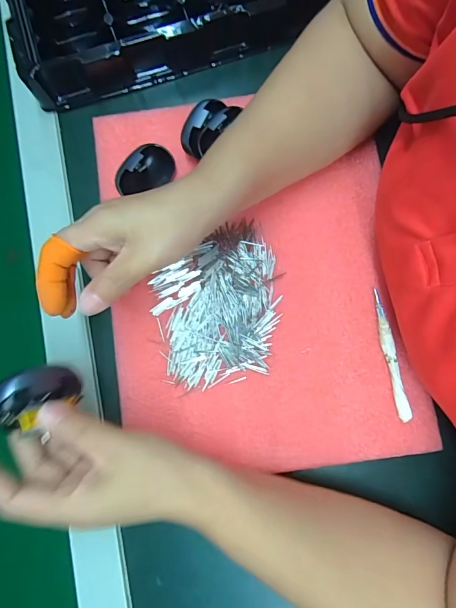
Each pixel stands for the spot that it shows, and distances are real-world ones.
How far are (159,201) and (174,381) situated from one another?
0.15 m

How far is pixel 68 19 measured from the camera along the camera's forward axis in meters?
0.38

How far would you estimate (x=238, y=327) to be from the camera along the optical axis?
0.33 m

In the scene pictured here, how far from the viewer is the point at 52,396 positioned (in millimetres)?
264

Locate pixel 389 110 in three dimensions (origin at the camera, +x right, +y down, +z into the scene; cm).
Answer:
(13.9, -16.6, 30.4)

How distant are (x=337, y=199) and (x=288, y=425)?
0.677 feet

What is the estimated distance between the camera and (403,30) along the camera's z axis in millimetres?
241

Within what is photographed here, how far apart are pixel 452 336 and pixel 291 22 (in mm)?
328

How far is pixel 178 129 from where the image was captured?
1.160 feet

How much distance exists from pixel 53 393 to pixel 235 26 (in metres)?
0.35

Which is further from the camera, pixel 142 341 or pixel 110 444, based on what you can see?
pixel 142 341

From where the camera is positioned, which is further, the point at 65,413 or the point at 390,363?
the point at 390,363

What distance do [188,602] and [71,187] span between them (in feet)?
1.26

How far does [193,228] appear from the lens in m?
0.26

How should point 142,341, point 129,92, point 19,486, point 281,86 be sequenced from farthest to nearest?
1. point 129,92
2. point 142,341
3. point 281,86
4. point 19,486

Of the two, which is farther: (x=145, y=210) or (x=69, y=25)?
(x=69, y=25)

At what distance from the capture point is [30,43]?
344mm

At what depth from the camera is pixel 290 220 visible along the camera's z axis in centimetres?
33.5

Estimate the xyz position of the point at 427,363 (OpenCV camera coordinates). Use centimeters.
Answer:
(13.5, 4.0, 24.4)

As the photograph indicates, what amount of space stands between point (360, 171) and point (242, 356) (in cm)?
20.3

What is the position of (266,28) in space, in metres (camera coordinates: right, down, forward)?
(0.039, -0.267, 0.348)

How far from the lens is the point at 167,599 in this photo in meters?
0.31

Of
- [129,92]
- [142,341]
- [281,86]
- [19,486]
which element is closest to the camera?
[19,486]
